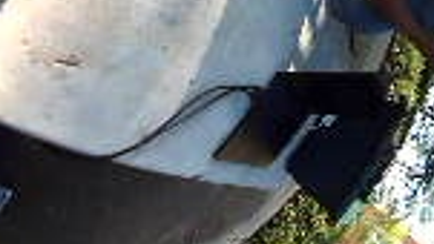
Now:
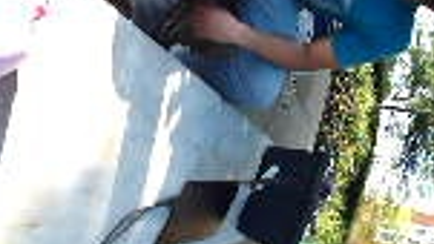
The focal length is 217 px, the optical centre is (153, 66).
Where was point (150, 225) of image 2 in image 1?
[222, 119]
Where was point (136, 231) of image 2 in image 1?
[205, 121]
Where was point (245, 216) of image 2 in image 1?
[294, 161]
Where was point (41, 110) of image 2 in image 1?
out of view
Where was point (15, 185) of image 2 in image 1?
out of view
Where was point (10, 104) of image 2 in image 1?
out of view
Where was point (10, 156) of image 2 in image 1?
out of view
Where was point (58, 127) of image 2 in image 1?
out of view
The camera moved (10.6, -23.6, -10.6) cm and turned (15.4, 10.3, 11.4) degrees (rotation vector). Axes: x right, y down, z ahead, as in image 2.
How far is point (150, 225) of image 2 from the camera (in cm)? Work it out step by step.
In image 1: (222, 119)
Lens distortion: too large to triangulate
Depth by eye ≈ 51.7 cm
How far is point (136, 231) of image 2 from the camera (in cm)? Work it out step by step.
In image 1: (205, 121)
Lens distortion: too large to triangulate
Depth by eye ≈ 49.0 cm
